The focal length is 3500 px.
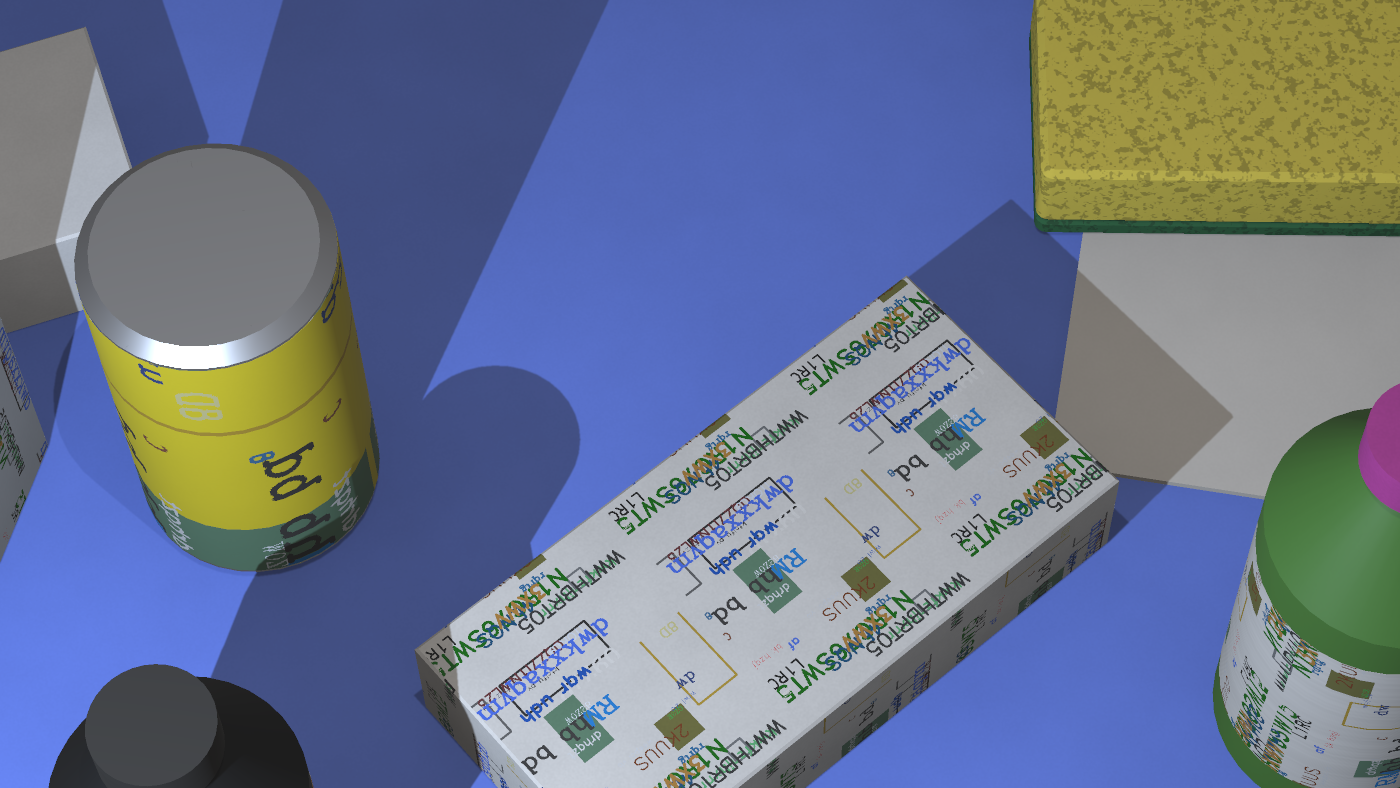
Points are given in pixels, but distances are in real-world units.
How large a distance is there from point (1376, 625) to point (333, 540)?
0.29 metres

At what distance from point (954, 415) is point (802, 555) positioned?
0.06m

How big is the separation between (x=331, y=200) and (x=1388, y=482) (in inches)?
13.86

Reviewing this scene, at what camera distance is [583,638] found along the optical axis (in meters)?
0.91

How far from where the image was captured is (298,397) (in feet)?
2.92

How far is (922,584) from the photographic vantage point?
3.014 feet

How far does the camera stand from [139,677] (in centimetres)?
79.8

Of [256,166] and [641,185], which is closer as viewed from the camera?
[256,166]

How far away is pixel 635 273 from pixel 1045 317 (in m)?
0.12

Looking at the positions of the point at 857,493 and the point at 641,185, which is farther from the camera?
the point at 641,185

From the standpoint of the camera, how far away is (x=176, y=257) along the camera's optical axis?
2.862 feet

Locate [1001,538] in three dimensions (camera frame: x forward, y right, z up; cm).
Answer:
(92.5, 8.0, -3.8)

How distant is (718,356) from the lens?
3.271ft

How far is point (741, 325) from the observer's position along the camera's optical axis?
1.00 metres

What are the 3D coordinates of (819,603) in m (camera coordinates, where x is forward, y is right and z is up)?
(0.917, 0.031, -0.055)

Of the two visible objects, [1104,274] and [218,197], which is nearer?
[218,197]

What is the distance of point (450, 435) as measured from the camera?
98.6 centimetres

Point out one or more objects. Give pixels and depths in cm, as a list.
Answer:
- box (779, 573): 92.1 cm
